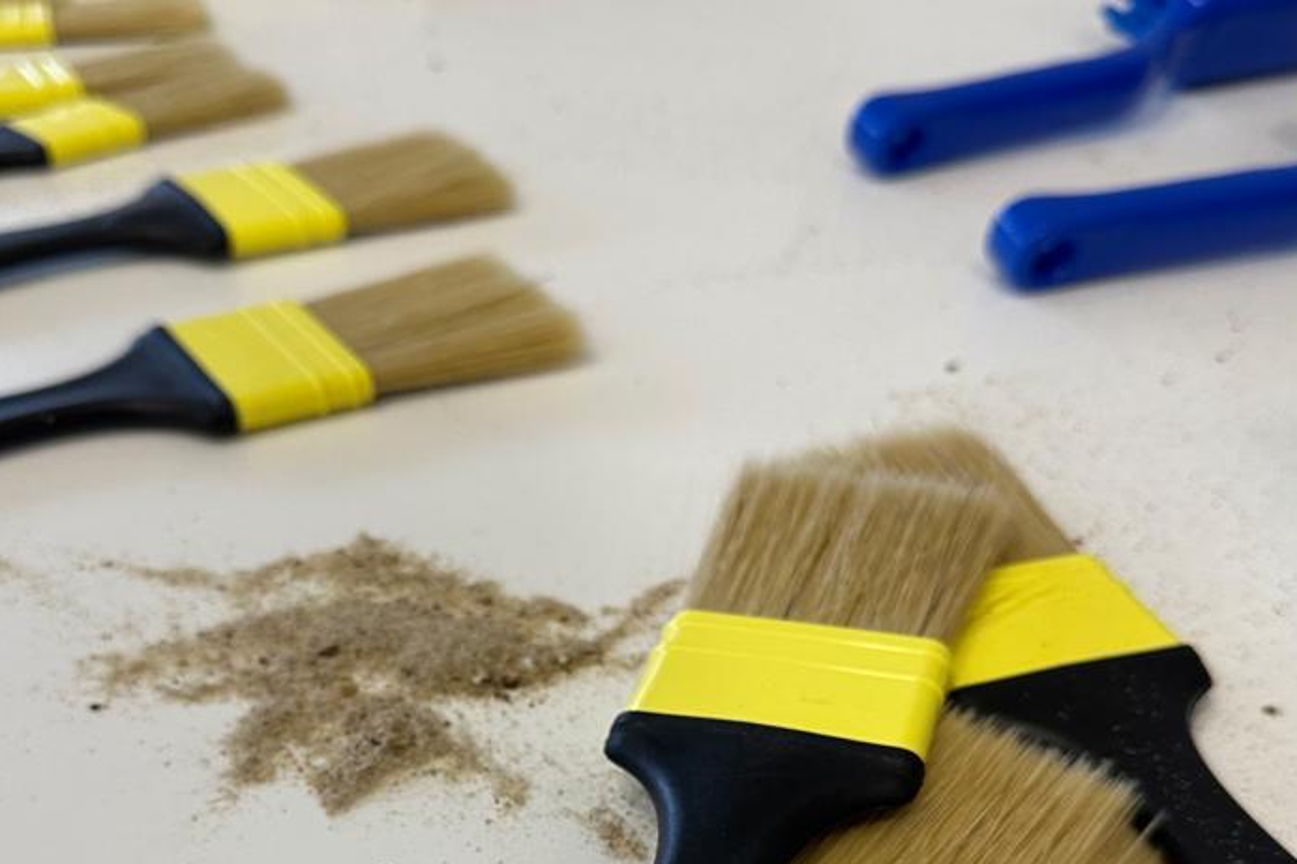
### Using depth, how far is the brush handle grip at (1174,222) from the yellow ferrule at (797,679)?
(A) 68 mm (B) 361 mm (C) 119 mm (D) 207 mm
D

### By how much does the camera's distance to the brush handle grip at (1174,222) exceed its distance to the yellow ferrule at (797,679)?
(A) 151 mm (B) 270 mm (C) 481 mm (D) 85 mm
A

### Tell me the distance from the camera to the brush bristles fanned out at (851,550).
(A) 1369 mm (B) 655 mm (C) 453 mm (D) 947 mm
C

